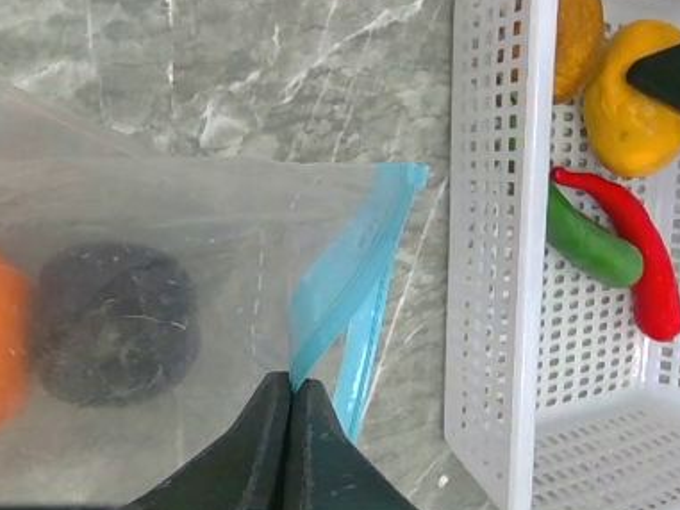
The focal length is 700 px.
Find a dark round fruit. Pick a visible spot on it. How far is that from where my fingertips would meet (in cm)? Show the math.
Where the fingertips would meet: at (298, 392), depth ≈ 14.9 cm
Dark round fruit: at (116, 304), depth ≈ 32.4 cm
Forward = object depth − fingertip depth = 32.4 − 14.9 = 17.5 cm
Right of the fingertips ≈ -9.1 cm
Down from the fingertips ≈ -2.0 cm
Straight-line distance = √(forward² + right² + down²) = √(17.5² + (-9.1)² + (-2.0)²) = 19.8 cm
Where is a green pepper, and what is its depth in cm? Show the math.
Position in the image: (597, 250)
Edges: (572, 261), (600, 224)
Apparent span = √((600 − 572)² + (261 − 224)²) = 46 px
True span ≈ 2.8 cm
Depth = focal length × true span / apparent span = 700 × 2.8 / 46 = 42.6 cm
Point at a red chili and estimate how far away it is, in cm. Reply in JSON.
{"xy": [659, 314], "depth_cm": 47.6}
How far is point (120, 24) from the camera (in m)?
0.305
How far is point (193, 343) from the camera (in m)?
0.347
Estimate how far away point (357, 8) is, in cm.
36.1
